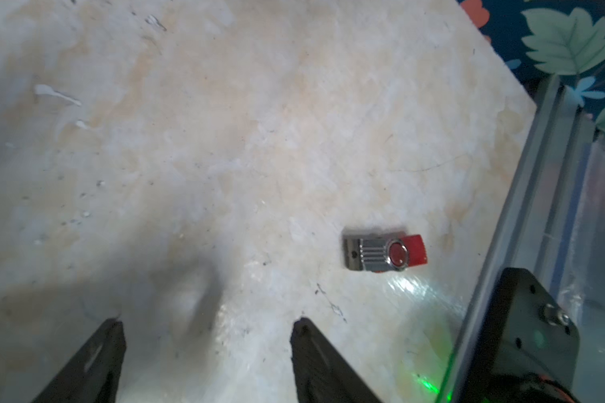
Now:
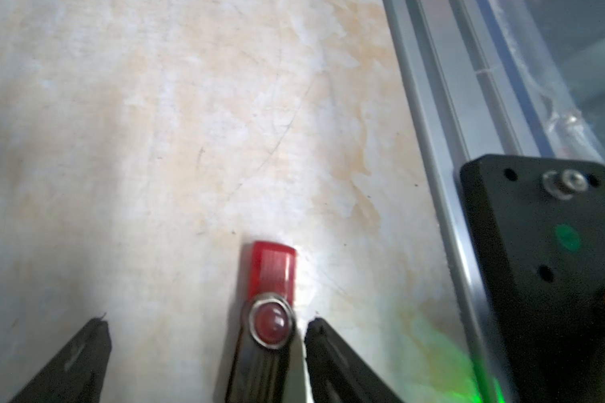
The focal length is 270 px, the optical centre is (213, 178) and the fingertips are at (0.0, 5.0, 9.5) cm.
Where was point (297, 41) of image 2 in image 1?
[468, 126]
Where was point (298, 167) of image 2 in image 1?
[430, 189]
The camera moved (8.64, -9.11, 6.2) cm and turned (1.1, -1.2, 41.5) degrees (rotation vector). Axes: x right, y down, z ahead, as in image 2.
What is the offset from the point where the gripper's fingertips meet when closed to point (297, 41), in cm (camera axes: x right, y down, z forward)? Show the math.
Match in image 1: (468, 126)
Lens distortion: small
Corrected for the turn = (468, 126) rotated by (-1.1, 1.2, -41.5) degrees = (378, -29)
Disparity in x = 378 - 297 = 81 px
Pixels from centre = 378 - 213 = 165 px
Depth = (focal length · move right - pixels from centre · move ahead) / disparity = (270 · 8.64 - 165 · 6.2) / 81 = (2332.8 - 1023) / 81 = 1309.8 / 81 = 16.2 cm
Right of the camera ≈ 5.0 cm
Down from the camera ≈ -7.8 cm
Offset = (right, down, depth) - fingertips = (5.0, -7.8, 16.2) - (0.0, 5.0, 9.5) = (5.0, -12.8, 6.7) cm
Would the fingertips close on that exact spot? no
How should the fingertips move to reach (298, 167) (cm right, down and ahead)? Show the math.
Match in image 1: (430, 189)
Lens distortion: small
Corrected for the turn = (430, 189) rotated by (-1.1, 1.2, -41.5) degrees = (392, 44)
Disparity in y = 44 - 167 = -123 px
Pixels from centre = 44 - 178 = -134 px
Depth = (focal length · move down - pixels from centre · move ahead) / disparity = (270 · (-9.11) - (-134) · 6.2) / (-123) = (-2459.7 - (-830.8)) / (-123) = -1628.9 / (-123) = 13.2 cm
Right of the camera = (x - centre x) · depth / focal length = (298 - 213) · 13.2 / 270 = 4.2 cm
Down from the camera = (y - centre y) · depth / focal length = (167 - 178) · 13.2 / 270 = -0.5 cm
Offset = (right, down, depth) - fingertips = (4.2, -0.5, 13.2) - (0.0, 5.0, 9.5) = (4.2, -5.5, 3.7) cm
Would the fingertips close on that exact spot? no
